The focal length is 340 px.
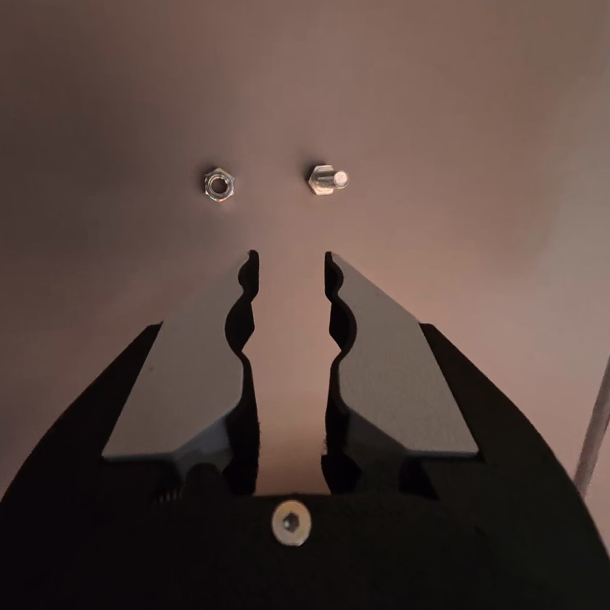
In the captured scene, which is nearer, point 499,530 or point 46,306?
point 499,530

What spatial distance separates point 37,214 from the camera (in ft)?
0.577

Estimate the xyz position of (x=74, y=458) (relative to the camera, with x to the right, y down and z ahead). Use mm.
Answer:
(-42, 27, 63)

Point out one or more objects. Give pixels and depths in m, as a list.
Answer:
- nut [219,184]: 0.194 m
- bolt [325,178]: 0.191 m

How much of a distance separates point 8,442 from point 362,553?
253 millimetres

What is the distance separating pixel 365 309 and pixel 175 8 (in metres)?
0.183

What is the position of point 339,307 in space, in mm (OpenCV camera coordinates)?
(10, 0, 103)

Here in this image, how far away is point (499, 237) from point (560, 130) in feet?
0.270

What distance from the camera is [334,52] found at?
7.33 inches

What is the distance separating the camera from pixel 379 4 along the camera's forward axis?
0.602 ft

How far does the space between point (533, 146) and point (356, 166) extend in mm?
132

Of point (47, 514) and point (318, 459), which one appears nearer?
point (47, 514)

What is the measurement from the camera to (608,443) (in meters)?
0.360

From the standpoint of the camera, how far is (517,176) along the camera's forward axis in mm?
241

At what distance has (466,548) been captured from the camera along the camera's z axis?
5.0cm

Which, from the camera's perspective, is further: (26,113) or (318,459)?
(318,459)

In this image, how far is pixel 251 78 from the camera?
180mm

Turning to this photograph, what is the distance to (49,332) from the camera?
0.644ft
